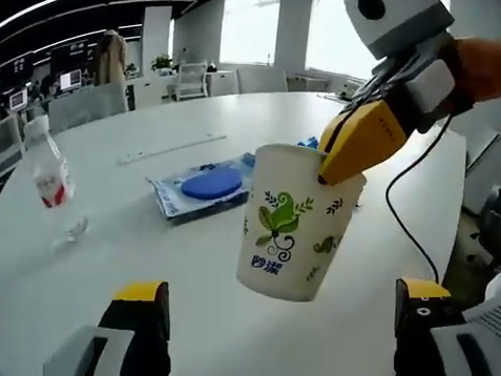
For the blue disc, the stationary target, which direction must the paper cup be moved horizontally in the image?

left

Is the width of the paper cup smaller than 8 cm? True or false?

true

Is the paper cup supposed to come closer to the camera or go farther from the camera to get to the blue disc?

farther

